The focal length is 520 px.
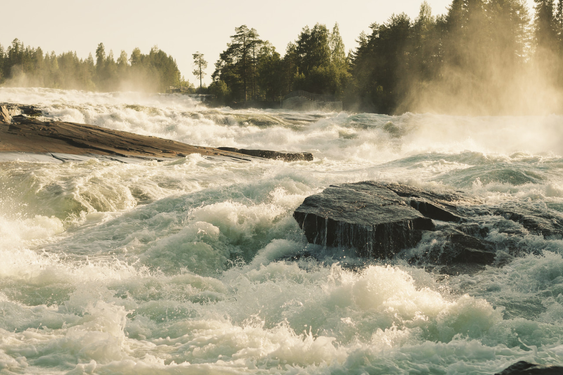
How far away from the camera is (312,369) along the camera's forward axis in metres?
5.00

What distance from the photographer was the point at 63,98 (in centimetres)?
4850

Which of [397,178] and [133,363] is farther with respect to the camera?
[397,178]

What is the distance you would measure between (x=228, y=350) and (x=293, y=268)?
2.84 m

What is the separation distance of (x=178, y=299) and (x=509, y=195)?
26.1 ft

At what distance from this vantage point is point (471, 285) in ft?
23.5

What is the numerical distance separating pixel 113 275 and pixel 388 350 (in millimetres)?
4811

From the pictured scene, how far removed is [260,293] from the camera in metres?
7.29

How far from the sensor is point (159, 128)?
31.8 meters

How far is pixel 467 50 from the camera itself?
194ft

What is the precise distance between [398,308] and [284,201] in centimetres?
536

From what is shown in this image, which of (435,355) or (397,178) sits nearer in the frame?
(435,355)

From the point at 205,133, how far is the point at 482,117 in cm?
2019

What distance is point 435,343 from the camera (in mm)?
5364

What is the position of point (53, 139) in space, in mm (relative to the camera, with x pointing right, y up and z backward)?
(-8195, 1730, -19568)

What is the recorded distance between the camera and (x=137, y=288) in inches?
307

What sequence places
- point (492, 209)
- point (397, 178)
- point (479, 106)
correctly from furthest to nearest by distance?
point (479, 106) > point (397, 178) > point (492, 209)

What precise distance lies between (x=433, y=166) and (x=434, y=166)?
0.11 meters

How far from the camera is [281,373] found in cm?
496

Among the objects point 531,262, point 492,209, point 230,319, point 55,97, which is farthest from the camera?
point 55,97

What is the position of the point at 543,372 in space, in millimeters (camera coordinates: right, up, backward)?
(1561, -1099, -2933)

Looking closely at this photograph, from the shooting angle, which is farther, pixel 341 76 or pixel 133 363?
pixel 341 76

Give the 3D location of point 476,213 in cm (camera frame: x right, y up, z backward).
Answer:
(380, -50, -980)
